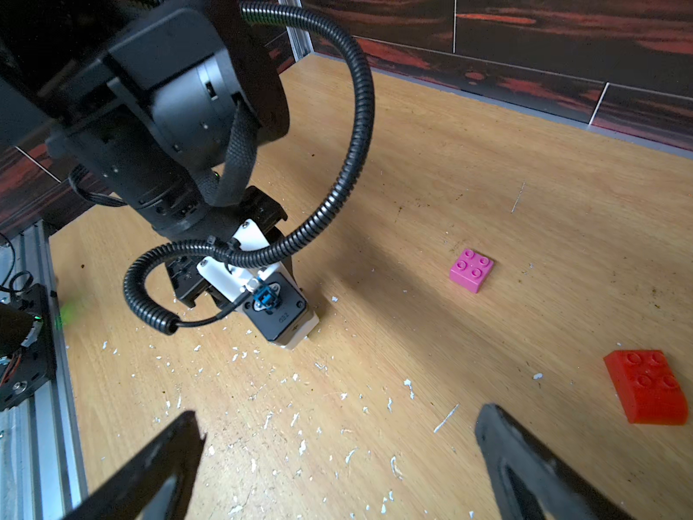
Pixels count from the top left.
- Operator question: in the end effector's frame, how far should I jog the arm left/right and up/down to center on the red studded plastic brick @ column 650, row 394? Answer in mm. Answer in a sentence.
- The sideways and vertical offset from the gripper's axis to the red studded plastic brick @ column 650, row 394 is 234 millimetres to the right and 92 millimetres down.
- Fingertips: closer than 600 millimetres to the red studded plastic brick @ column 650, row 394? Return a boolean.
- True
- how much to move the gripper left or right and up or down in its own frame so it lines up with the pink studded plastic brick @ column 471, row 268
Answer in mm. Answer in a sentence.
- Aligning the claw with the pink studded plastic brick @ column 471, row 268 in the gripper's frame takes 143 millimetres to the right and 57 millimetres down.
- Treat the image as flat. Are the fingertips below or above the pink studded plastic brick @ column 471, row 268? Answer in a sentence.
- In the image, the fingertips are below the pink studded plastic brick @ column 471, row 268.
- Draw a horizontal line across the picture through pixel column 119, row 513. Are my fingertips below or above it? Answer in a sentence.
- The fingertips appear above pixel column 119, row 513 in the picture.
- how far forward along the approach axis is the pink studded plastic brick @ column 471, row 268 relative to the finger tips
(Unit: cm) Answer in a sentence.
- The fingertips would draw even with the pink studded plastic brick @ column 471, row 268 after a forward move of 20.5 centimetres.
